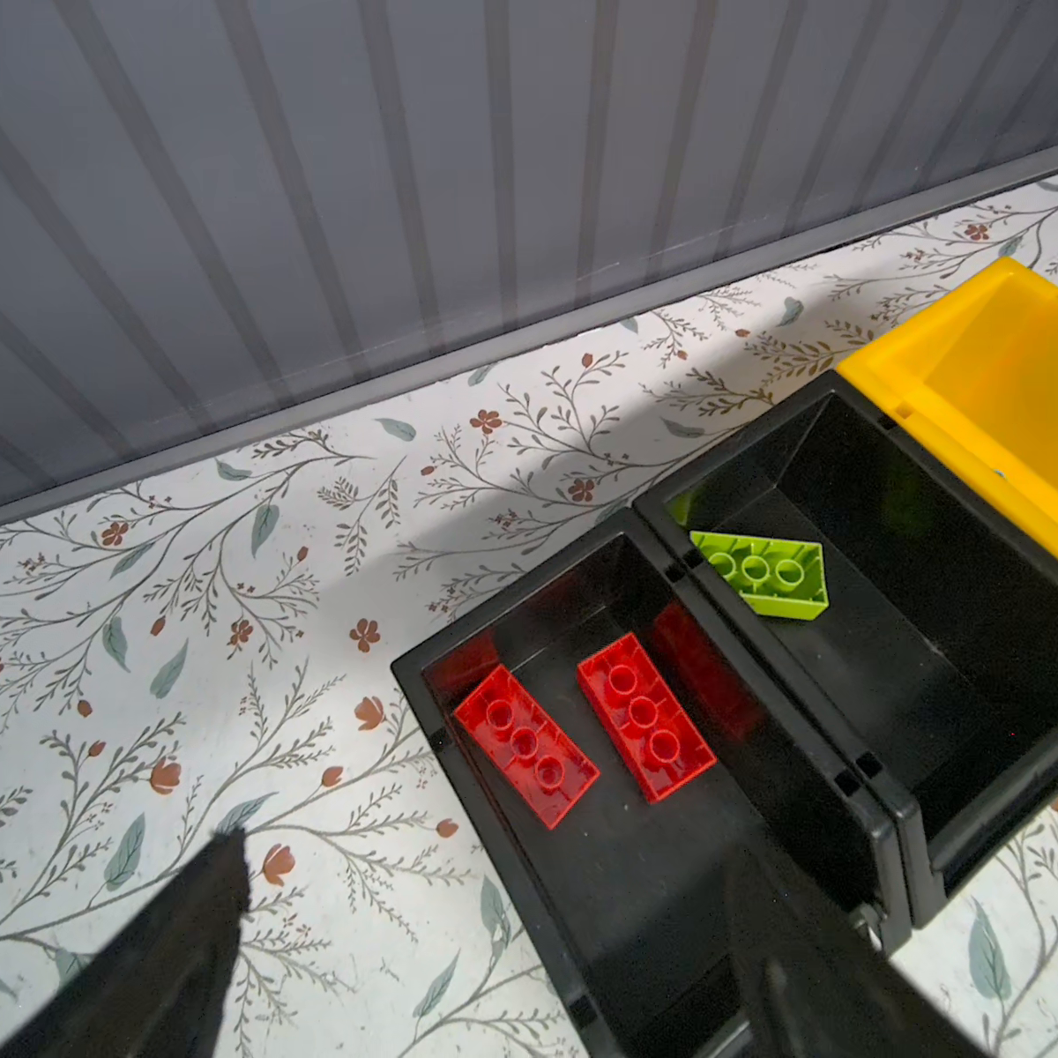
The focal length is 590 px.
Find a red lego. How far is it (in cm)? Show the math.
Pixel: (532, 751)
Endpoints: (501, 769), (553, 721)
Size in pixels = √((553 − 501)² + (769 − 721)²) = 71 px
Actual size ≈ 3.1 cm
Depth = focal length × actual size / size in pixels = 590 × 3.1 / 71 = 25.8 cm
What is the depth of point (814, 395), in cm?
27.3
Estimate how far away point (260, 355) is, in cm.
38.4
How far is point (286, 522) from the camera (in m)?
0.357
